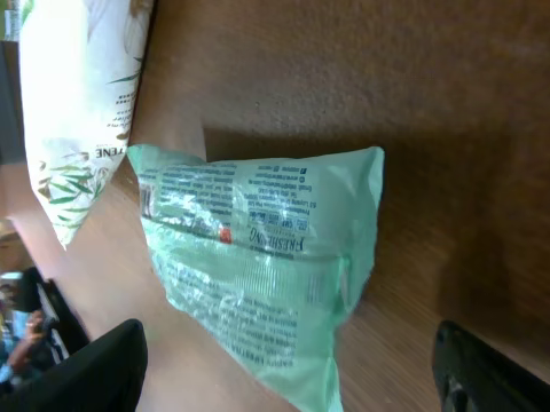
to reach the green packet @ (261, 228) the gripper should move how much each direction in its frame
[mm]
=> 7 millimeters left, 22 millimeters up and 20 millimeters forward from the fingertips.
